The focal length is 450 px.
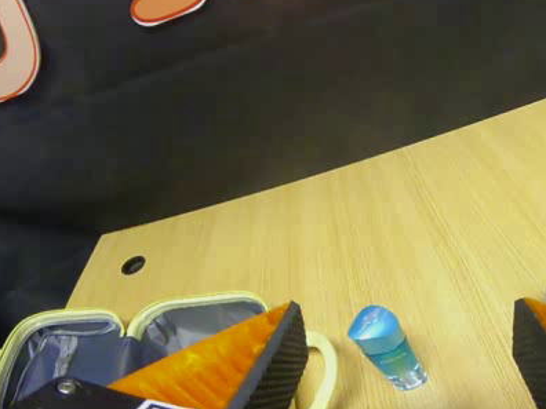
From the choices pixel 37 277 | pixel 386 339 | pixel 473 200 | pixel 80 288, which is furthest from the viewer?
pixel 37 277

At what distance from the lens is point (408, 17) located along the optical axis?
573 millimetres

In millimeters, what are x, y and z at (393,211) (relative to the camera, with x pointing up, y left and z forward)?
(-14, -171, 621)

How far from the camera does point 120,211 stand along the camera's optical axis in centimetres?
85.0

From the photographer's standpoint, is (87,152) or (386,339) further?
(87,152)

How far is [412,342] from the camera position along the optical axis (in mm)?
431

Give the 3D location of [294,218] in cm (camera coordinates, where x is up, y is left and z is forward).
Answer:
(-2.5, -3.3, 71.3)

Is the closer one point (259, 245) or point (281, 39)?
point (281, 39)

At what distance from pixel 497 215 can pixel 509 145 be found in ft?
0.581

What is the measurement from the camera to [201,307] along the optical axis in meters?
0.533

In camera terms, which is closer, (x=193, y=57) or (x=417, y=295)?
(x=417, y=295)

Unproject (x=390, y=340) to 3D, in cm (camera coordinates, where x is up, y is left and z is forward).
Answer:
(-12.1, -8.2, 31.8)

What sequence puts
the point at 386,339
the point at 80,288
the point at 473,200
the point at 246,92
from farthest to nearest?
the point at 80,288, the point at 246,92, the point at 473,200, the point at 386,339

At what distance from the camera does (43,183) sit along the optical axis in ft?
2.634

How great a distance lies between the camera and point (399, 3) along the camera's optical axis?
0.558 m

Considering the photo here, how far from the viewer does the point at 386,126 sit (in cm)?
71.3

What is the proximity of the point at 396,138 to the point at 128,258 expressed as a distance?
54.6 centimetres

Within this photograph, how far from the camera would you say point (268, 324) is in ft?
0.494

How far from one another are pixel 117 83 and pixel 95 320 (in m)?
0.403

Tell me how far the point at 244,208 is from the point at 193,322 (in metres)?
0.309

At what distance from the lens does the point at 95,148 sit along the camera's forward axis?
29.44 inches

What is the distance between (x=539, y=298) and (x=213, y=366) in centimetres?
39.6

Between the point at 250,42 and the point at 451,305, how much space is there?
48.3 cm
